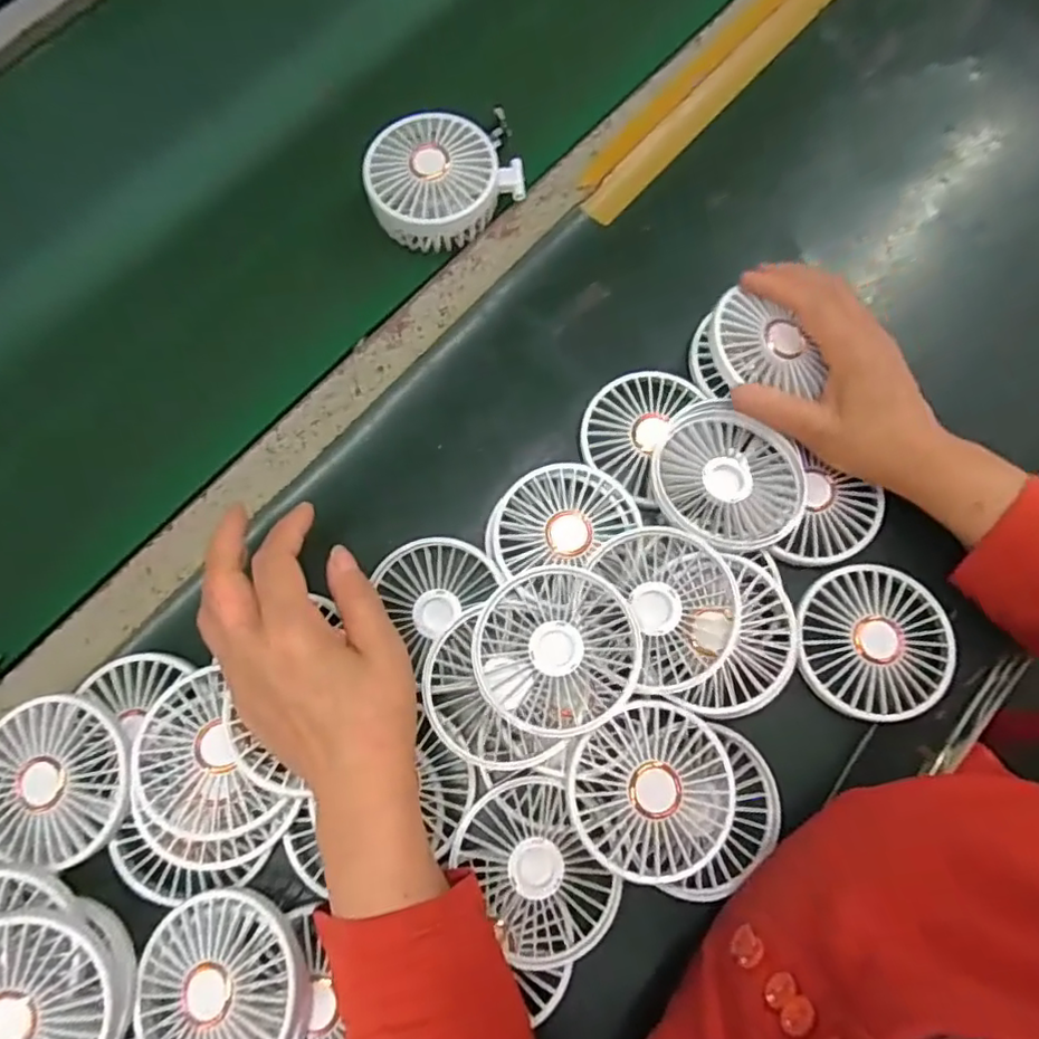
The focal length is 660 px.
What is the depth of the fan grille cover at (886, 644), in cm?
38.5
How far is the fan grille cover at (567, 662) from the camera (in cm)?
36.7
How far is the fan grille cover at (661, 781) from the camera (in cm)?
35.3
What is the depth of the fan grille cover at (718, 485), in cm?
39.3
